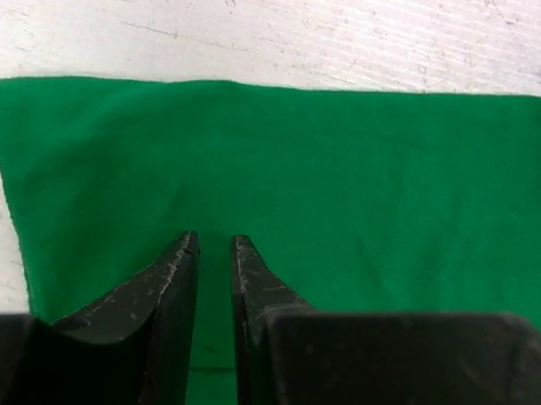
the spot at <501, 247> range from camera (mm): 172
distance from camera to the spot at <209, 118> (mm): 169
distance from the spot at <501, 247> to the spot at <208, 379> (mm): 118
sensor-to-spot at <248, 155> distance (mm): 169
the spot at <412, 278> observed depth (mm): 171
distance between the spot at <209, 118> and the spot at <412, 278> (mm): 96
